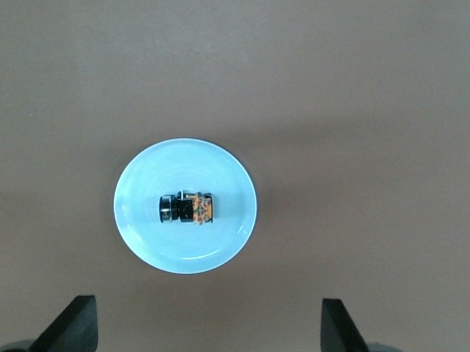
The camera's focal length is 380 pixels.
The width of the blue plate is 0.184 metres.
